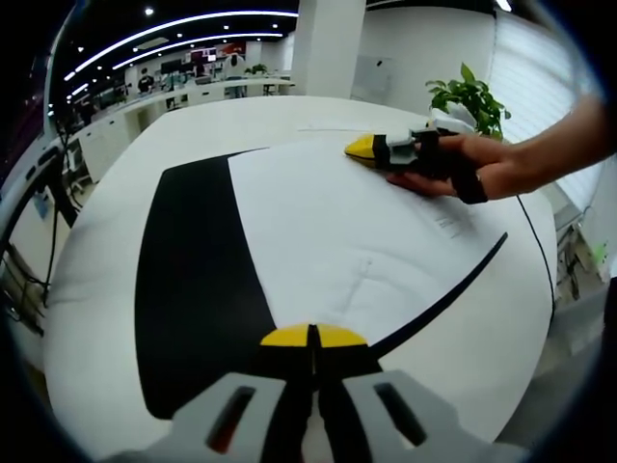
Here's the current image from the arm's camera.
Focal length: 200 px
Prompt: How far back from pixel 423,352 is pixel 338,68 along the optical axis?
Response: approximately 203.1 cm

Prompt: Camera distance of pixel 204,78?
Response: approximately 258.7 cm

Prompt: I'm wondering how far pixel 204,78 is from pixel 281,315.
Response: approximately 427.8 cm

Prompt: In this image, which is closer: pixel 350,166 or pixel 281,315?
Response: pixel 281,315

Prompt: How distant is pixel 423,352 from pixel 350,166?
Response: approximately 24.7 cm

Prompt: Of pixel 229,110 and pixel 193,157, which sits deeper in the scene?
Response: pixel 229,110

